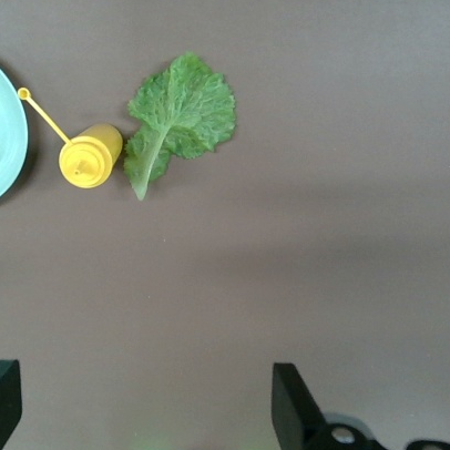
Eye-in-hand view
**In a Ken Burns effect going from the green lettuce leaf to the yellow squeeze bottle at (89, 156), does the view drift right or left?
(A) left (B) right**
A

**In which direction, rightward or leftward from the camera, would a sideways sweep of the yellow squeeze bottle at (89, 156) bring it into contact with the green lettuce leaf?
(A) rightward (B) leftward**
A

